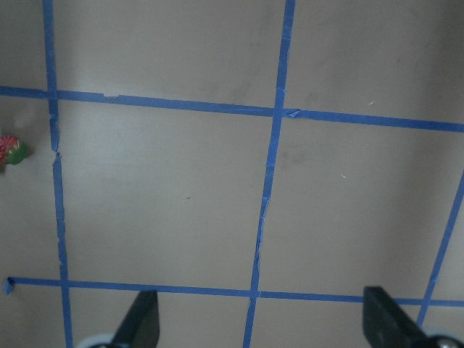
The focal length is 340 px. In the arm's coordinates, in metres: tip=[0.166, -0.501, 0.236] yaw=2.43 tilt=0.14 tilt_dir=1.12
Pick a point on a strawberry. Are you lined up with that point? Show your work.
Strawberry: pixel (13, 151)
Where the gripper would land: (237, 175)
Error right in the picture ≈ -0.234 m
Error up in the picture ≈ 0.040 m
Picture right, in the arm's axes = (cos(yaw), sin(yaw)) = (cos(2.43), sin(2.43)) = (-0.757, 0.653)
Picture up, in the arm's axes = (-sin(yaw), cos(yaw)) = (-0.653, -0.757)
Move = error right * picture right + error up * picture up = -0.234 * (-0.757, 0.653) + 0.040 * (-0.653, -0.757) = (0.151, -0.183) m
Target = tip + move = (0.166, -0.501) + (0.151, -0.183) = (0.317, -0.684) m
Length of the move = sqrt(0.151^2 + (-0.183)^2) = 0.237 m
Lined up (within 0.02 m)? 0.237 >= 0.02, so no
